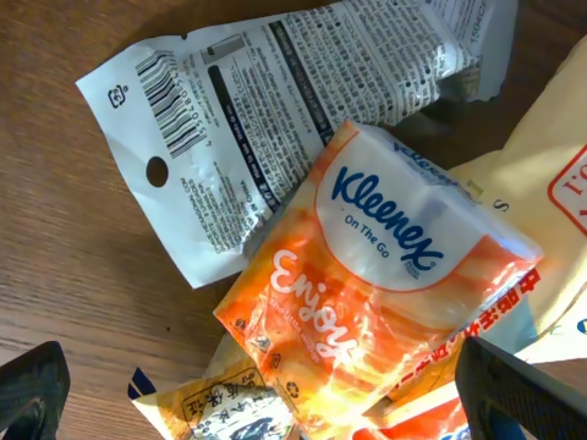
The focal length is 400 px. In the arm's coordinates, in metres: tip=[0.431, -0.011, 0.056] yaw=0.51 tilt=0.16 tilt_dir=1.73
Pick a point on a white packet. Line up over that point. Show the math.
White packet: at (240, 110)
Spot straight below the gripper: (259, 318)
Offset right in the picture ≈ -0.005 m
Offset up in the picture ≈ 0.057 m
Picture right, in the arm's axes = (cos(yaw), sin(yaw)) = (cos(0.51), sin(0.51)) = (0.873, 0.488)
Picture up, in the arm's axes = (-sin(yaw), cos(yaw)) = (-0.488, 0.873)
Move = offset right × picture right + offset up × picture up = -0.005 × (0.873, 0.488) + 0.057 × (-0.488, 0.873) = (-0.032, 0.047) m
Target = tip + move = (0.431, -0.011) + (-0.032, 0.047) = (0.399, 0.036) m
Length of the move = √((-0.032)² + 0.047²) = 0.057 m
Already lined up (within 0.02 m)? 0.057 ≥ 0.02, so no
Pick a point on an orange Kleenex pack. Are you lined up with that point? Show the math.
Orange Kleenex pack: at (387, 281)
Spot straight below the gripper: (259, 318)
Offset right in the picture ≈ 0.029 m
Offset up in the picture ≈ 0.019 m
Picture right, in the arm's axes = (cos(yaw), sin(yaw)) = (cos(0.51), sin(0.51)) = (0.873, 0.488)
Picture up, in the arm's axes = (-sin(yaw), cos(yaw)) = (-0.488, 0.873)
Move = offset right × picture right + offset up × picture up = 0.029 × (0.873, 0.488) + 0.019 × (-0.488, 0.873) = (0.016, 0.031) m
Target = tip + move = (0.431, -0.011) + (0.016, 0.031) = (0.447, 0.020) m
Length of the move = √(0.016² + 0.031²) = 0.035 m
Lined up (within 0.02 m)? 0.035 ≥ 0.02, so no
